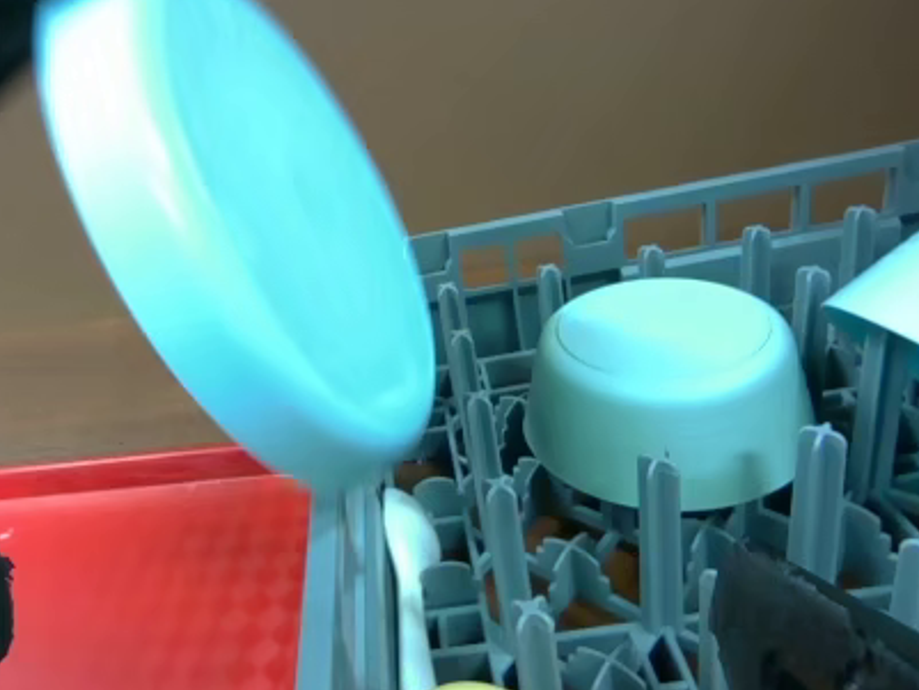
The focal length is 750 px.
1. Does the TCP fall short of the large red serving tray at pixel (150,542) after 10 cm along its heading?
yes
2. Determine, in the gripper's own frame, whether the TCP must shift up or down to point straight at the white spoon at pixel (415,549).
down
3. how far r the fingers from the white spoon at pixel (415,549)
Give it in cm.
22 cm
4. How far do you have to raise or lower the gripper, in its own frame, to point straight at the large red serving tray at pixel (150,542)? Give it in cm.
down 21 cm
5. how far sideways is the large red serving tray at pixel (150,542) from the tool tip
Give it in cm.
left 11 cm
